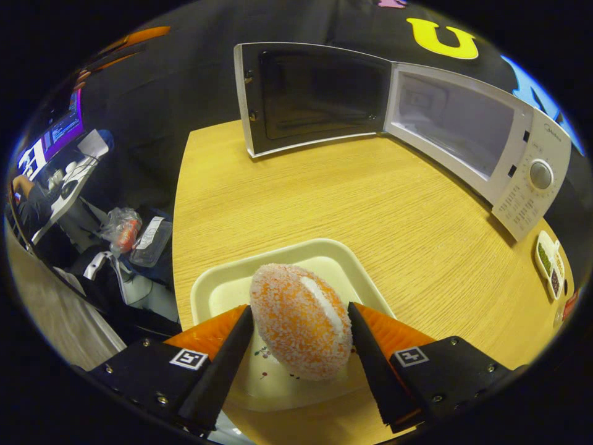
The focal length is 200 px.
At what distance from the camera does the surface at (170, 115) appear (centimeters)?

73.1 centimeters

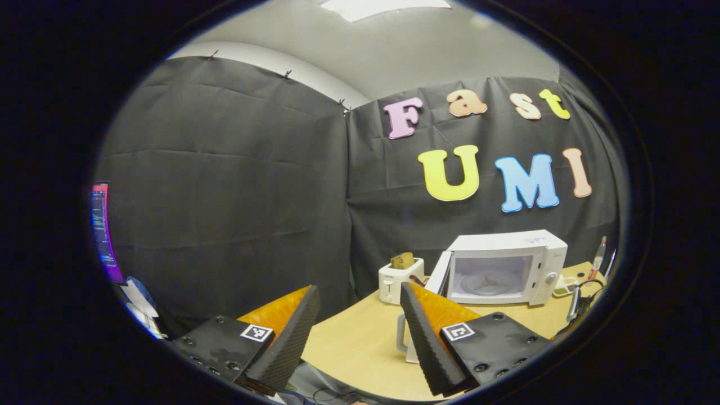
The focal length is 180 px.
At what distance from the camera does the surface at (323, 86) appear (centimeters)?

185.8 centimeters

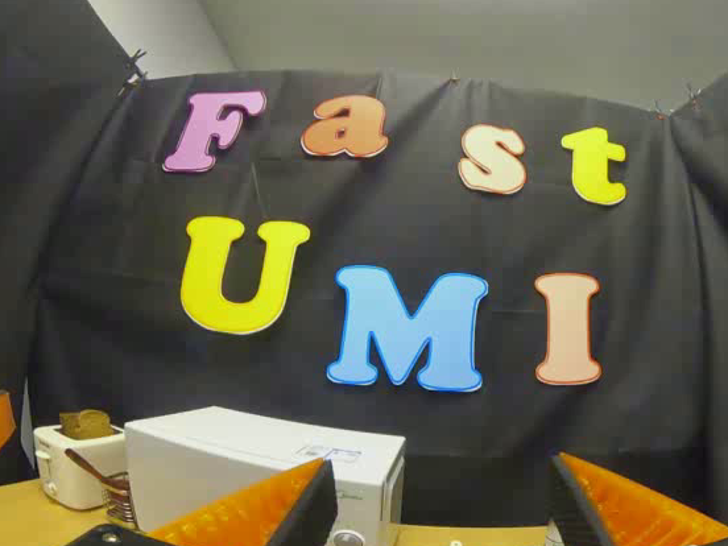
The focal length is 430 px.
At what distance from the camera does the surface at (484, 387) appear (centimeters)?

89.5 centimeters

